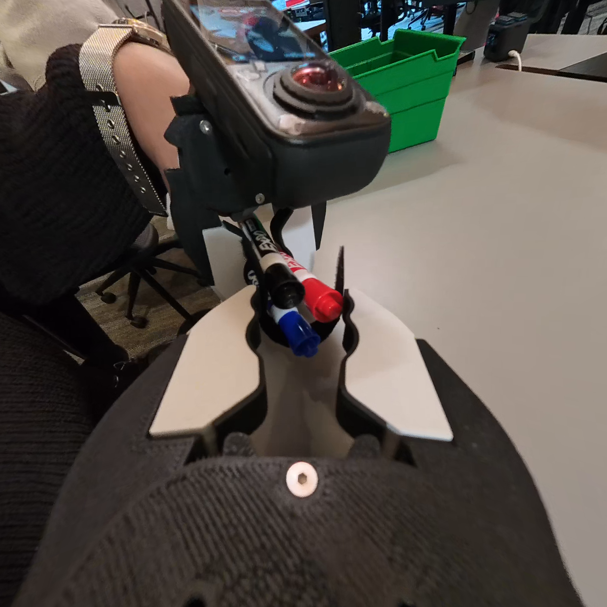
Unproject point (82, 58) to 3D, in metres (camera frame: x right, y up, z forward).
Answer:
(-0.124, 0.138, 0.143)

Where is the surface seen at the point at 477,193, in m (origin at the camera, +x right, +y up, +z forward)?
(0.187, 0.118, 0.273)

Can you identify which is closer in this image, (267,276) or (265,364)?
(267,276)

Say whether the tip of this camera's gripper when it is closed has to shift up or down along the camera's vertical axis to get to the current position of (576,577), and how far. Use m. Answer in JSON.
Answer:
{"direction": "down", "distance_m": 0.120}

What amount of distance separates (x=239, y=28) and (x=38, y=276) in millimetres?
263

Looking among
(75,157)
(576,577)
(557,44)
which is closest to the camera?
(576,577)

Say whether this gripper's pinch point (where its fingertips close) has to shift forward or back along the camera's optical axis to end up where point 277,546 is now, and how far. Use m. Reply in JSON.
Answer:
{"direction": "back", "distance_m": 0.104}

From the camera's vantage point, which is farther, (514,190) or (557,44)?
(557,44)

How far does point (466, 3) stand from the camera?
1.893m

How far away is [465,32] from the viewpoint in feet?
6.661

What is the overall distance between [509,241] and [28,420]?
1.277 ft

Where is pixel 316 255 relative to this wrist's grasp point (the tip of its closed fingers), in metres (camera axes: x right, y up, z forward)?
(0.015, 0.045, 0.126)

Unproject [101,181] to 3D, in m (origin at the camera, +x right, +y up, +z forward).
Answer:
(-0.149, 0.090, 0.188)

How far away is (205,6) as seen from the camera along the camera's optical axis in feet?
0.307

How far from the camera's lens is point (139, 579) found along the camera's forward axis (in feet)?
0.127

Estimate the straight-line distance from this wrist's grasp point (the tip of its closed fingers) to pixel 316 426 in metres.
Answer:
0.090

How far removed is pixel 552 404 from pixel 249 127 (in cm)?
20.1

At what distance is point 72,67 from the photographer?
0.146 m

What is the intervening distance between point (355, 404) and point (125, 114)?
207 mm

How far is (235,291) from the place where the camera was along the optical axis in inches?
7.18

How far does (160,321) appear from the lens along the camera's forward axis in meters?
1.311

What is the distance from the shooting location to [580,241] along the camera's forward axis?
0.676 feet

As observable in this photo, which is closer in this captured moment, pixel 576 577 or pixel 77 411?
pixel 576 577

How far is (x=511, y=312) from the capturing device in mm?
182

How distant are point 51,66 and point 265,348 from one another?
0.718ft

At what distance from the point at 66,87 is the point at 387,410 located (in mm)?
238

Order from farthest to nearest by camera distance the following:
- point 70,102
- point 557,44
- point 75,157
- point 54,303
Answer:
point 557,44 > point 54,303 > point 75,157 > point 70,102
